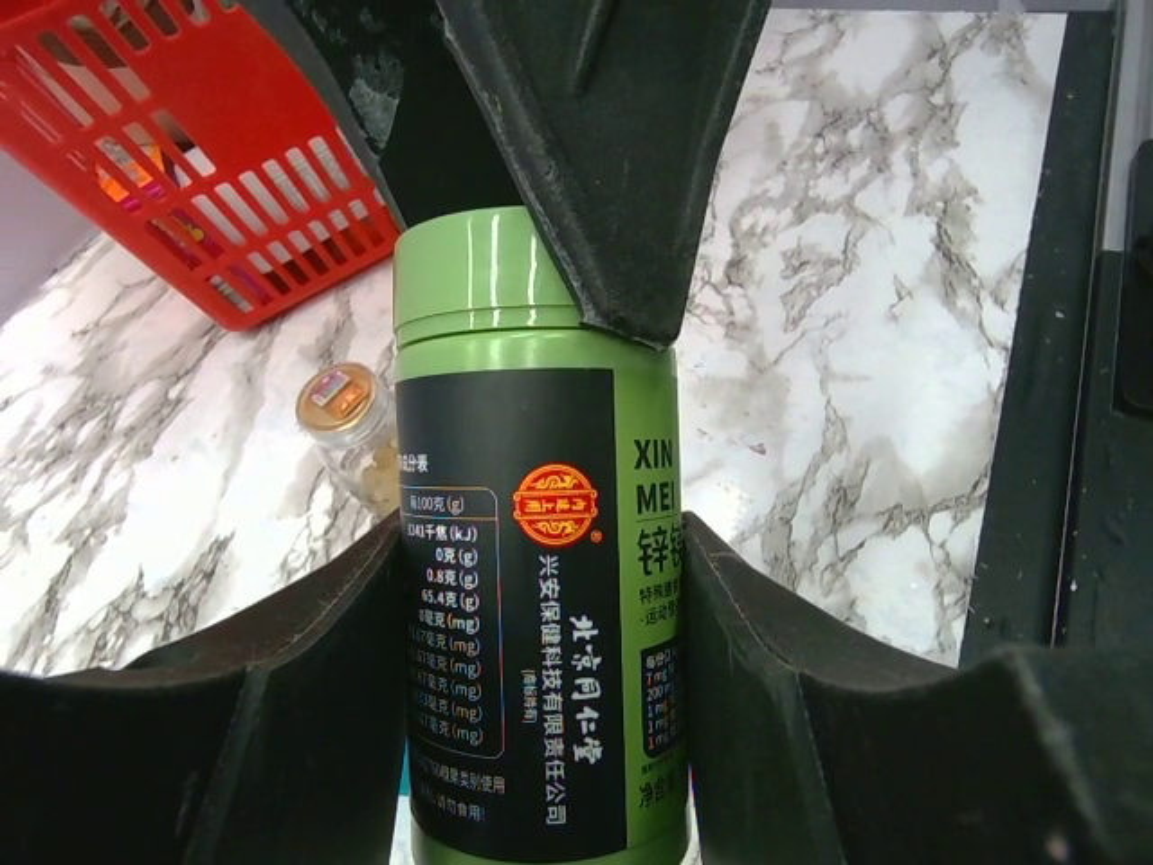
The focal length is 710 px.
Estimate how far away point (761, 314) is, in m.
0.41
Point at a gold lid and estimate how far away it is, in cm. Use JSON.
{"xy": [337, 395], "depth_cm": 31.6}
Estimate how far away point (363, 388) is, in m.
0.32
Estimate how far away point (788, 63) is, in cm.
53.8
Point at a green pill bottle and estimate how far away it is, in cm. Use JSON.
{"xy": [537, 422], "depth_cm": 10.2}
